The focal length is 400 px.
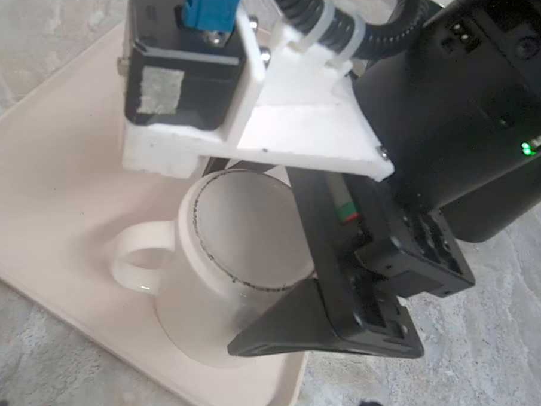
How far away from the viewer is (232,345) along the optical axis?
19.1 cm

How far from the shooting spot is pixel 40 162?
272 millimetres

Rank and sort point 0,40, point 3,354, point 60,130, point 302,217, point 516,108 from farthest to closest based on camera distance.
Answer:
point 0,40
point 60,130
point 3,354
point 302,217
point 516,108

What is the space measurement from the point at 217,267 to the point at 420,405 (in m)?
0.175

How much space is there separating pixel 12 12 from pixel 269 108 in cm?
37.5

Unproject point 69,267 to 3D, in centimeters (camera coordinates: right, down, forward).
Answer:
(-12.9, 4.0, 23.8)

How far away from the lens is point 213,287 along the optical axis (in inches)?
7.41

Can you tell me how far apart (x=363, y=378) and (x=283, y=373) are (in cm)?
5.4

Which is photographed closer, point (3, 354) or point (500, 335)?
point (3, 354)

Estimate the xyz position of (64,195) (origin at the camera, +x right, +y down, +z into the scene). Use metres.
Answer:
(-0.148, -0.004, 0.264)

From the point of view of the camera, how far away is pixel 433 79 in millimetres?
152

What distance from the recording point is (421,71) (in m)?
0.154

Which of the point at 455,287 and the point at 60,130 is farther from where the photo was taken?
the point at 60,130

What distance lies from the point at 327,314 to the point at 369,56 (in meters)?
0.084

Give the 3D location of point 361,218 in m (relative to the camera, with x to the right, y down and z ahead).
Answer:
(0.030, 0.005, 0.150)

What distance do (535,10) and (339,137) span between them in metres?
0.065

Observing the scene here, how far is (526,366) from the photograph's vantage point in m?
0.336

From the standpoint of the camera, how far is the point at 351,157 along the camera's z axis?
145mm

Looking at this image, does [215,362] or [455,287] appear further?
[215,362]

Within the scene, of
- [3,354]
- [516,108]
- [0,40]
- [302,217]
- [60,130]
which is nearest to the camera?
[516,108]

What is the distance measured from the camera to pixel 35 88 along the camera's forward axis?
0.311m

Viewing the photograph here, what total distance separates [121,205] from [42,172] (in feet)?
0.209

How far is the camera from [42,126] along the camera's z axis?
29.1cm
